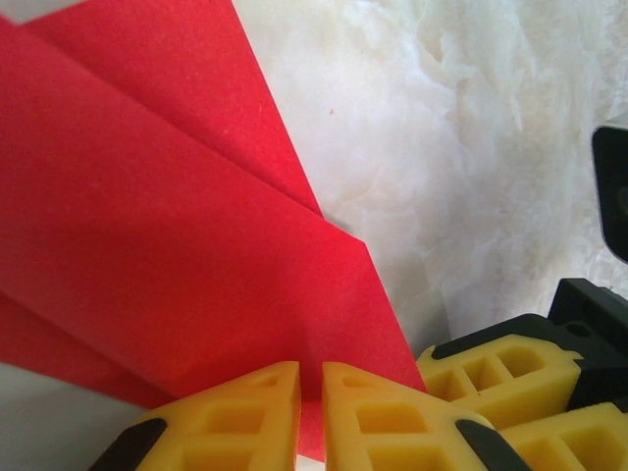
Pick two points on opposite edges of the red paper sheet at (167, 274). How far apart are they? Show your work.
Actual size ≈ 4.0 cm
Edges: (114, 360), (235, 166)
Size in pixels = √((235 - 114)² + (360 - 166)²) = 229 px
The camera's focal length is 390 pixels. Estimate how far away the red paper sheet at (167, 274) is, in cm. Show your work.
Distance = focal length · actual size / size in pixels = 390 · 4.0 / 229 = 6.8 cm
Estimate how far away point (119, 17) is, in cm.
6.1
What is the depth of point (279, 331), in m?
0.086
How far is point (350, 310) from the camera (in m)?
0.103
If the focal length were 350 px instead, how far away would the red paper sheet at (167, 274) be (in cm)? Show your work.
Distance = focal length · actual size / size in pixels = 350 · 4.0 / 229 = 6.1 cm
